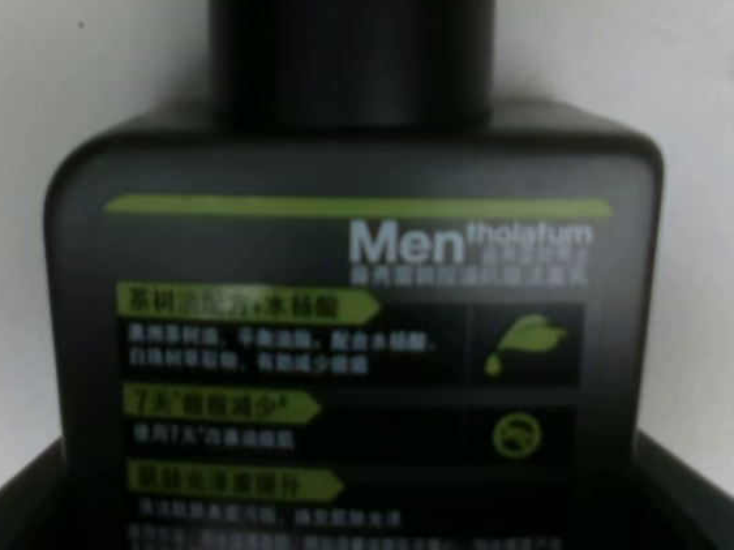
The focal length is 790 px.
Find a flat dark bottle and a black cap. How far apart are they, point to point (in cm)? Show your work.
Flat dark bottle: pixel (350, 342), depth ≈ 7.3 cm
Black cap: pixel (355, 30), depth ≈ 7.5 cm
Gap across the image ≈ 2.9 cm
Depth gap = 7.5 - 7.3 = 0.2 cm
Straight-line distance = √(gap across the image² + depth gap²) = √(2.9² + 0.2²) = 2.9 cm
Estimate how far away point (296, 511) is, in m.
0.079
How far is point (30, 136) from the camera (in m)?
0.113
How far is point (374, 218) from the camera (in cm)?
7.1
